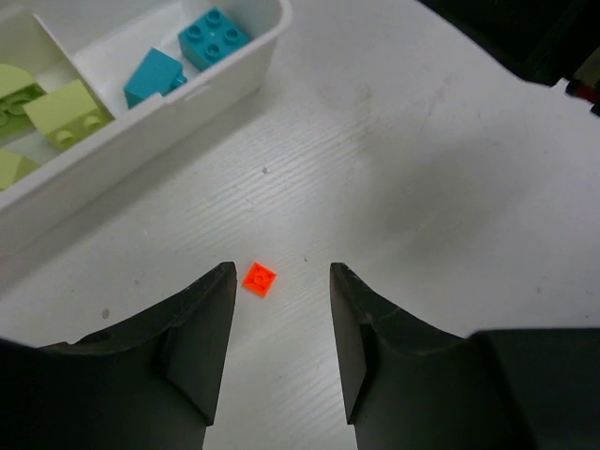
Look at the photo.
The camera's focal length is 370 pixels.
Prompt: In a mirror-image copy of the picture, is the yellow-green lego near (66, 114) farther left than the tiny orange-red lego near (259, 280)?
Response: no

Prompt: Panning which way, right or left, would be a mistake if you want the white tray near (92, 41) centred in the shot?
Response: right

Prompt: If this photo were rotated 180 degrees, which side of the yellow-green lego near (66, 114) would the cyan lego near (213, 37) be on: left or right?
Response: left

